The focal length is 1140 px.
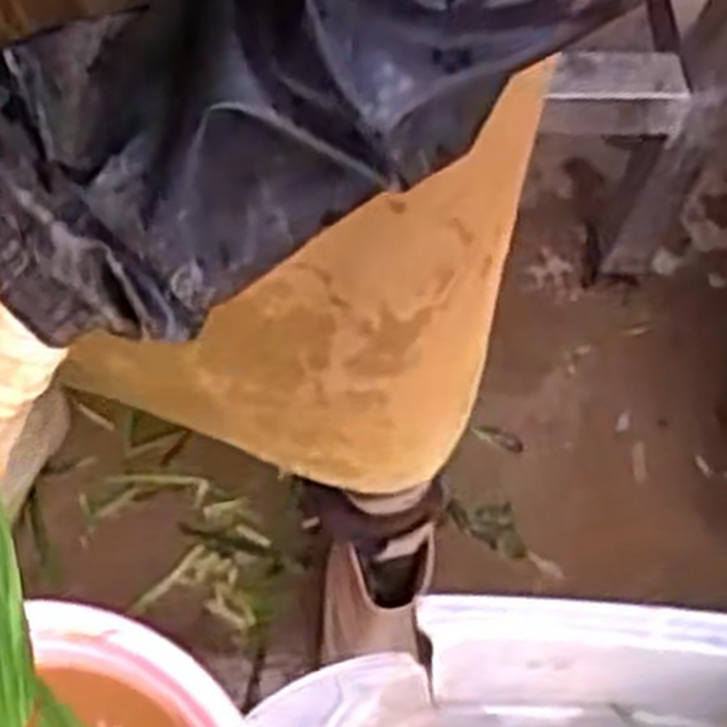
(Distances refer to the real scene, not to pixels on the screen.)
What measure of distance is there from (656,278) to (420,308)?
71.9cm

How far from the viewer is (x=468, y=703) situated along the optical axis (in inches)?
38.58

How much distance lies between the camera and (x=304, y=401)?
0.68 metres

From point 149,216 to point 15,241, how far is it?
0.193 feet

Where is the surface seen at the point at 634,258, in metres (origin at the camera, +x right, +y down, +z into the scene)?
(0.281, -0.111, 1.235)

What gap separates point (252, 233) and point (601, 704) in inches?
29.18

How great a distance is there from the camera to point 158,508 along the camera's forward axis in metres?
1.10

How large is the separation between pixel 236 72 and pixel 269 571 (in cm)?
80.3

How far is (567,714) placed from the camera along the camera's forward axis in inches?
39.47

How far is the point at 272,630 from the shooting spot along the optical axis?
105.3cm

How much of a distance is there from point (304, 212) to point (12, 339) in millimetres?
113

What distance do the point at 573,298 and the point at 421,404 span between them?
604 mm

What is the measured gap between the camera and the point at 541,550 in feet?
3.68

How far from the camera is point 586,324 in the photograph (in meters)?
1.26

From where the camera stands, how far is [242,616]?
105.5 centimetres

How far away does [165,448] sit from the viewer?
113.8cm

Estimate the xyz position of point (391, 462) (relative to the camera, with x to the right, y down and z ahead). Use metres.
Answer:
(0.016, 0.064, 0.742)

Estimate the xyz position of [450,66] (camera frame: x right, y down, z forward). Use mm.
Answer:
(25, -90, 347)
